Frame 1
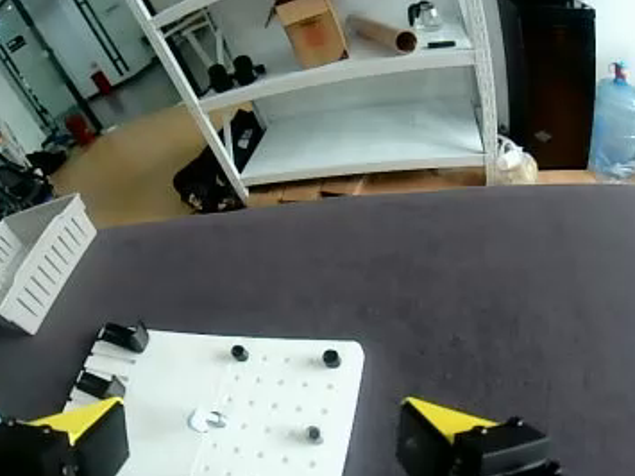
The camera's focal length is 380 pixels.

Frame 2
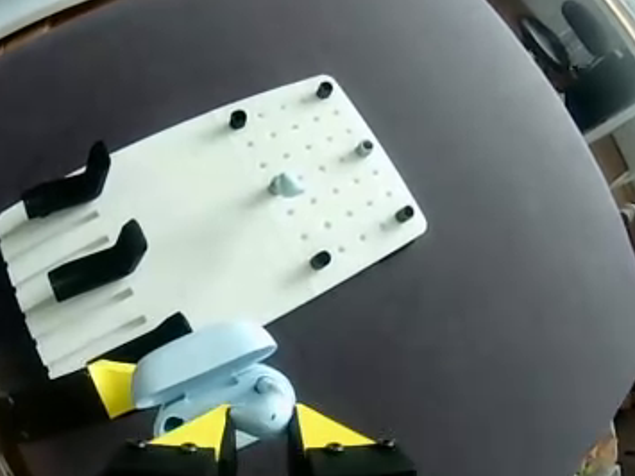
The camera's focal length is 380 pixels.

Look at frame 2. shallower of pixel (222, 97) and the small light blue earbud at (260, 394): small light blue earbud at (260, 394)
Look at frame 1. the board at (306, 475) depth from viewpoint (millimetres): 218
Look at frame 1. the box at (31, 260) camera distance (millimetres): 431
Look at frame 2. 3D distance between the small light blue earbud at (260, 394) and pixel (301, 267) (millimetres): 156
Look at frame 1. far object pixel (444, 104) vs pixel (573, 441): pixel (444, 104)
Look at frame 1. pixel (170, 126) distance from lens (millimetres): 3116
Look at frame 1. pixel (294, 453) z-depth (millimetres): 232
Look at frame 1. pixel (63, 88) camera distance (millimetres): 3548
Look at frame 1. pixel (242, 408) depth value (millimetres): 268
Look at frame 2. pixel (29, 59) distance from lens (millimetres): 248
